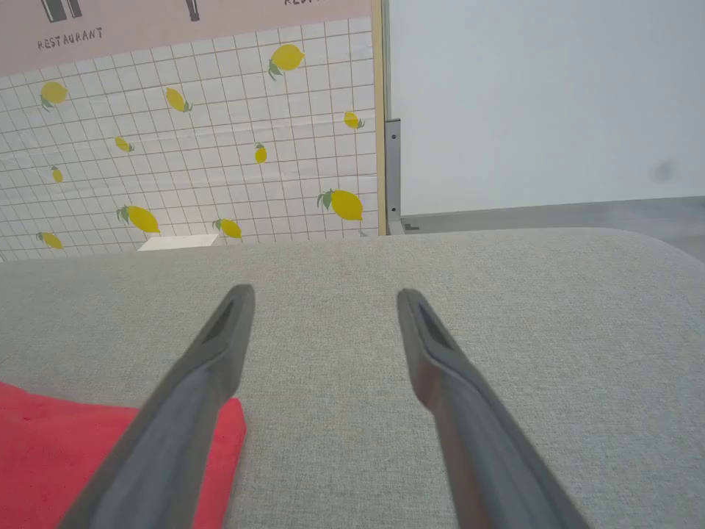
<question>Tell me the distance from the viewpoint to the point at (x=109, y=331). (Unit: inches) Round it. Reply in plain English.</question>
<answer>The estimated depth of the point at (x=109, y=331) from the camera is 13 in.</answer>
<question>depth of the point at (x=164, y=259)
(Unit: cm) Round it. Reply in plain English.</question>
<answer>Along the camera's viewing axis, the point at (x=164, y=259) is 46 cm out.</answer>
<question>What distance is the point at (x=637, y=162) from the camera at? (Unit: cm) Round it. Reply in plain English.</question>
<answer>Relative to the camera, the point at (x=637, y=162) sits at a depth of 110 cm.</answer>
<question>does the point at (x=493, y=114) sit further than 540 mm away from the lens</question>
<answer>yep</answer>
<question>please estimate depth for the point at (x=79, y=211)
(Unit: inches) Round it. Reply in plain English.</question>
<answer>The camera sees the point at (x=79, y=211) at a depth of 39 in.</answer>
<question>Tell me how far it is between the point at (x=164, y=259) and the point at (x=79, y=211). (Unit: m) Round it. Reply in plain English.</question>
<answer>In the real scene, the point at (x=164, y=259) and the point at (x=79, y=211) are separated by 0.79 m, point to point.</answer>
